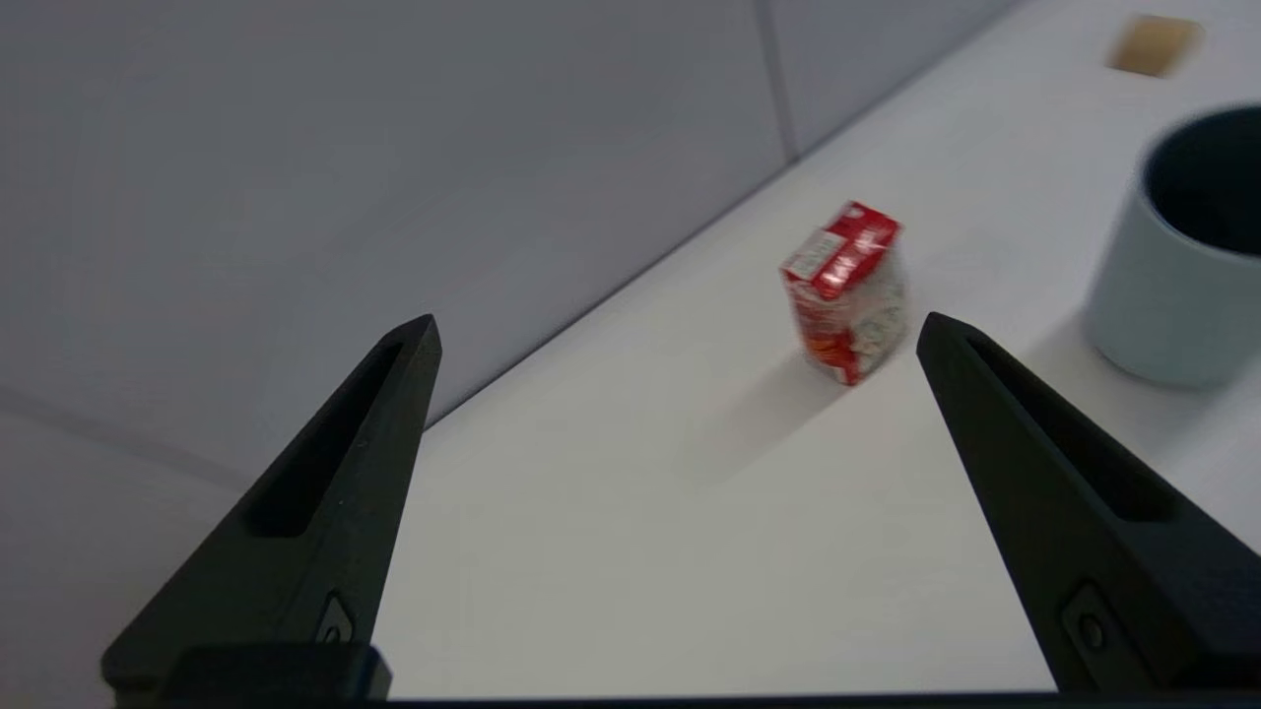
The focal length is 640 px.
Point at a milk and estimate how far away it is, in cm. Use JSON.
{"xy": [847, 291], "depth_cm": 27.8}
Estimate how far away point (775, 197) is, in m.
0.428
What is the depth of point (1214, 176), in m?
0.251
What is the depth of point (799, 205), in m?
0.417
